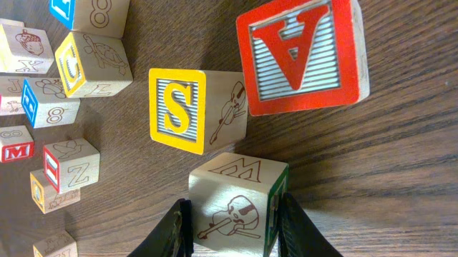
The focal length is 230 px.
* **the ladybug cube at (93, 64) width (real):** 4.2 centimeters
